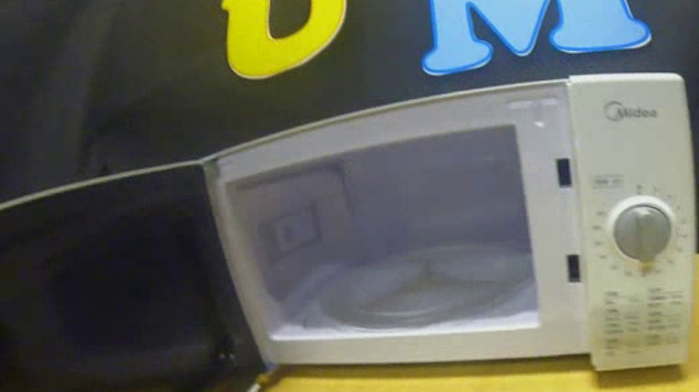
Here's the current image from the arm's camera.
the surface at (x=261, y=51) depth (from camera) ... 0.797 m
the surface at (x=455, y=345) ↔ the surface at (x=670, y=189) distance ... 0.209 m
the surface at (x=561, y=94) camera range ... 0.244 m
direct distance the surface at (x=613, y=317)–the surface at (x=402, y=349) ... 0.172 m
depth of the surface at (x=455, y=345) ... 0.315 m
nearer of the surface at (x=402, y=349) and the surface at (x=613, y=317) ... The surface at (x=613, y=317)
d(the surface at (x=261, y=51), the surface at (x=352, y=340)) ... 0.660 m
